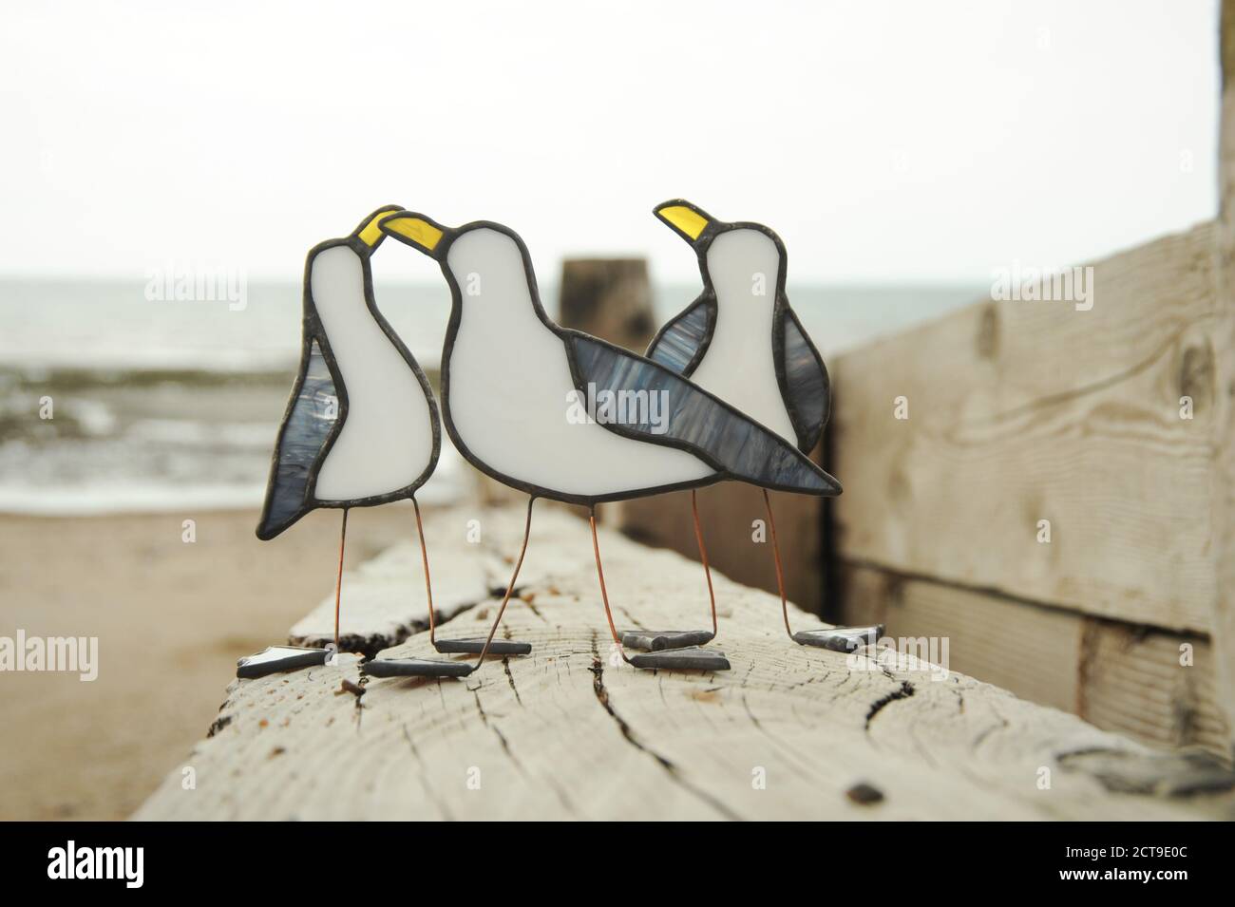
In this picture, how far from the camera is the blue-grey glass wing at pixel [692, 420]?
[A] 155 millimeters
[B] 337 millimeters
B
What's the z-distance of the stained glass seagull figurine at pixel [543, 392] from the camera?
[A] 338 millimeters
[B] 195 millimeters
A
distance from camera to the dark glass foot at pixel [415, 668]?
[A] 315 millimeters
[B] 555 millimeters
A
Which is at less depth: the spot at [1188, 712] or the spot at [939, 558]?
[A] the spot at [1188, 712]
[B] the spot at [939, 558]
A
What depth would a depth sensor at the camera report for the spot at [465, 284]?
[A] 179 millimeters
[B] 337 millimeters
B
